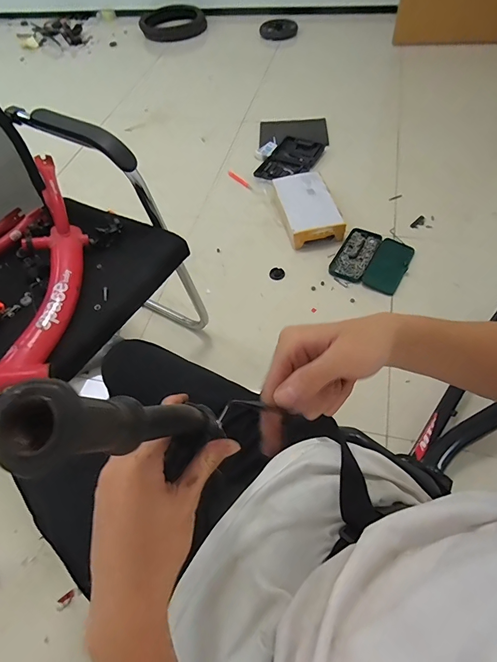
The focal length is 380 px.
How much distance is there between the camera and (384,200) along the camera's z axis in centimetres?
156.8

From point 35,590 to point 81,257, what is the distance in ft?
2.554

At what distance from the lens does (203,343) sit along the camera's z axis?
126.0cm

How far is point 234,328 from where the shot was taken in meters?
1.283

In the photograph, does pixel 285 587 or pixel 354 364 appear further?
pixel 285 587

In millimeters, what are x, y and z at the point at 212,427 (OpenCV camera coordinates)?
(-31, 81, 323)

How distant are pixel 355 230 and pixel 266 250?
0.345 metres

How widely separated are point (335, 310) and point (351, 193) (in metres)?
0.618

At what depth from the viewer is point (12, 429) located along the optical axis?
14.3 centimetres

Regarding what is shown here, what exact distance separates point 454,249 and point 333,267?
1.735 ft

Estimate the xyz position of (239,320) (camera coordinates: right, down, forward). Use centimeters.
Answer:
(-3.0, -3.4, 129.3)

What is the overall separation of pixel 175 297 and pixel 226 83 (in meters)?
1.490

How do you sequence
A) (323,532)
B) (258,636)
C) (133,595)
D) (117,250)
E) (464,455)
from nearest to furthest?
(133,595)
(258,636)
(323,532)
(117,250)
(464,455)

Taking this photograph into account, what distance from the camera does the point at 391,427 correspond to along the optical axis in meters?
1.027

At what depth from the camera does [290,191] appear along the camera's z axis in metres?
1.538

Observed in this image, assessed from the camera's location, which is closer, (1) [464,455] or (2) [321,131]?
(1) [464,455]

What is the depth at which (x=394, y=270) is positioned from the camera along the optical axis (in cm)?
136.4

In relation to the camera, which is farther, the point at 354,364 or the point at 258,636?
the point at 258,636

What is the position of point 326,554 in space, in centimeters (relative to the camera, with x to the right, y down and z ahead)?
(7.0, 20.0, 34.4)

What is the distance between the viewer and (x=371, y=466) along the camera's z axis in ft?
1.428

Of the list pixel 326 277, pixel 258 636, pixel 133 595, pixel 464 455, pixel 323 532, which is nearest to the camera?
pixel 133 595

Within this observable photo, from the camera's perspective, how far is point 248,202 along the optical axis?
161.4cm

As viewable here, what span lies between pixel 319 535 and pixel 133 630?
0.183 metres
